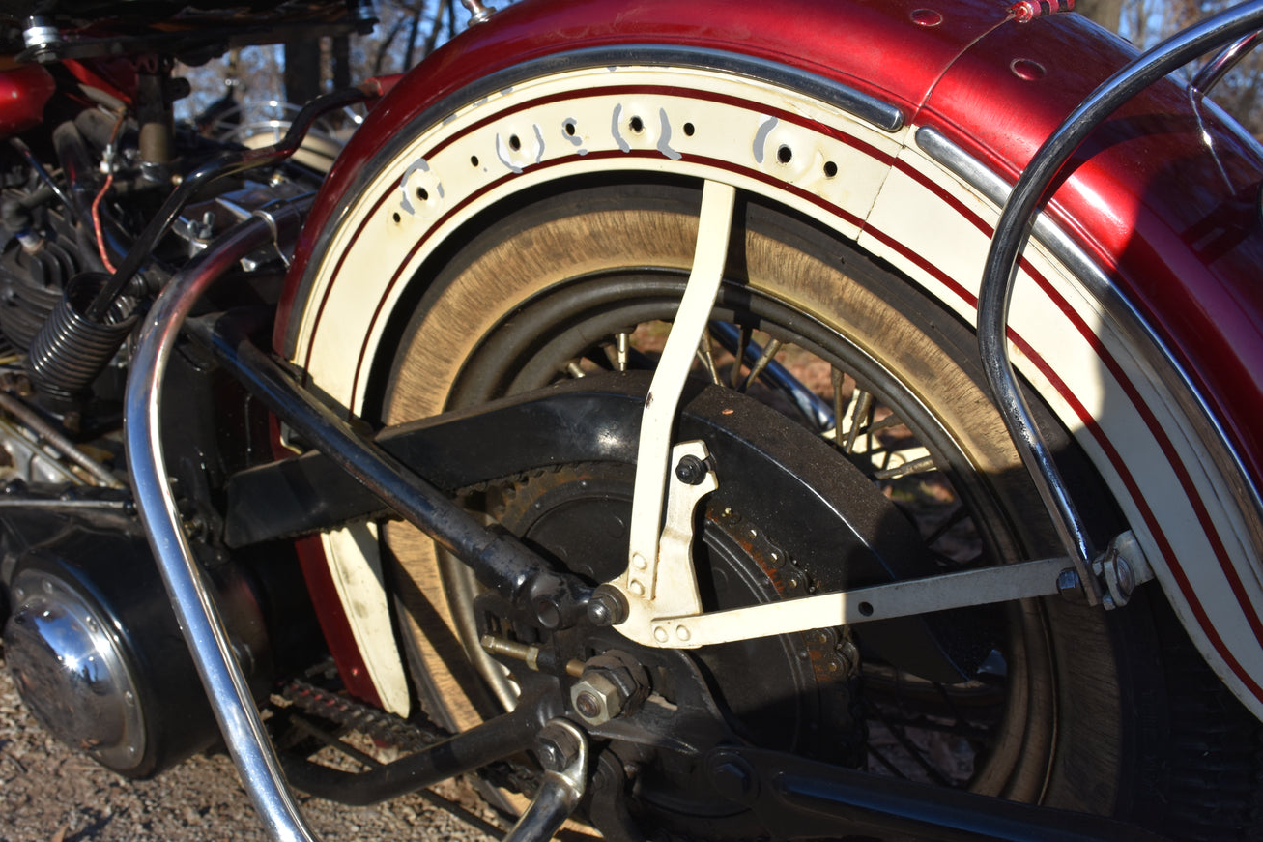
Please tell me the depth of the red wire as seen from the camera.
Approximately 136 cm.
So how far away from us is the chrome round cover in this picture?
Estimated at 127 cm.
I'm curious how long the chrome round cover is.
It comes to about 19 cm.
